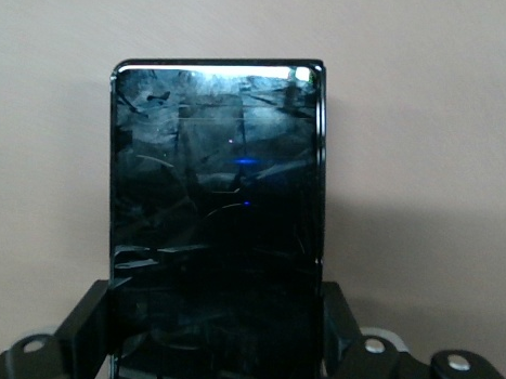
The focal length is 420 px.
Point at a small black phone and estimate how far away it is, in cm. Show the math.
Pixel: (216, 171)
Endpoints: (111, 226), (323, 226)
Apparent size = 323 - 111 = 212 px
True size ~ 7.1 cm
Depth = focal length * true size / apparent size = 420 * 7.1 / 212 = 14.1 cm
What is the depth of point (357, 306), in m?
0.184
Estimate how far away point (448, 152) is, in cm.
18.1
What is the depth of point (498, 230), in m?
0.182
